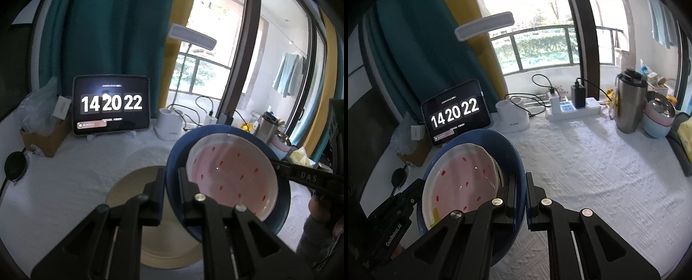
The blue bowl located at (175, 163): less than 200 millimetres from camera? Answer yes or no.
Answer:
Yes
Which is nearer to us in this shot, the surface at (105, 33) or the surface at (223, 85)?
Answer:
The surface at (105, 33)
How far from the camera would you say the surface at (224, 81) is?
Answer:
2087 millimetres
